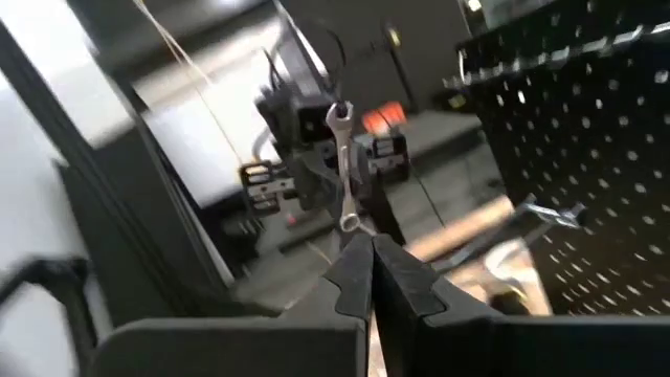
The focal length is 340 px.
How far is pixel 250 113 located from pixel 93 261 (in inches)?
66.83

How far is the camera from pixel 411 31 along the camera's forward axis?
10.806ft

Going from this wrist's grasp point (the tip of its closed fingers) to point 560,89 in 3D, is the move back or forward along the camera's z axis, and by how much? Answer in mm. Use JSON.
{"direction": "forward", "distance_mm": 142}

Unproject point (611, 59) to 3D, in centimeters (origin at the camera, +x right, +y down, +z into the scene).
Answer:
(16.7, -8.0, 20.8)

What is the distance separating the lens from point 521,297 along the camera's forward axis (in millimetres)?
526

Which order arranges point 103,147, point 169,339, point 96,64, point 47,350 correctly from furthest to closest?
point 96,64 > point 103,147 > point 47,350 > point 169,339

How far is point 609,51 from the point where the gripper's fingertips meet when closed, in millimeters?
210

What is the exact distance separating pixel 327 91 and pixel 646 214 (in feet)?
2.91

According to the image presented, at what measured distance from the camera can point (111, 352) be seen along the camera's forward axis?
1.38 inches

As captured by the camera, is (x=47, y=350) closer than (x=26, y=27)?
Yes

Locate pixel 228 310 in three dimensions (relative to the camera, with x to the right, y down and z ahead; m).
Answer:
(-0.227, 0.245, 0.677)

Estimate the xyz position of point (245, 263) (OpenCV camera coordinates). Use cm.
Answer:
(-101.4, 78.6, 355.7)

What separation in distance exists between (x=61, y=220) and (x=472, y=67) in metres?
3.26

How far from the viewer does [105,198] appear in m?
0.59

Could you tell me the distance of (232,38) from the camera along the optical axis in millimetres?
3229

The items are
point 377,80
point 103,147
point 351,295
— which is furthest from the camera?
point 103,147

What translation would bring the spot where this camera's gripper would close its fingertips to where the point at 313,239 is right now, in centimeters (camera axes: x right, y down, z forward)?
(-9.9, 14.0, 95.4)

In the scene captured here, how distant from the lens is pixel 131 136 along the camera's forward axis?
2614mm

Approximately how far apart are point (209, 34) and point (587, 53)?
355.9 cm

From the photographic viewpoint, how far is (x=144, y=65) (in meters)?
3.13

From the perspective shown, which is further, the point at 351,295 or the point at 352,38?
the point at 352,38

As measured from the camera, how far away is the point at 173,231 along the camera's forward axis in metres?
2.65

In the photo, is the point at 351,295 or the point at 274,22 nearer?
the point at 351,295

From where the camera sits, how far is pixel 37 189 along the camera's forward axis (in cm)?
253.7

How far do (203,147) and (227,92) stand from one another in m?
0.51

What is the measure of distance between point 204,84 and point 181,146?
1.858 feet

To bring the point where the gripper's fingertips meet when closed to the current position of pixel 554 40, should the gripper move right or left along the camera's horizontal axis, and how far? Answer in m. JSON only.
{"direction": "right", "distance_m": 0.140}
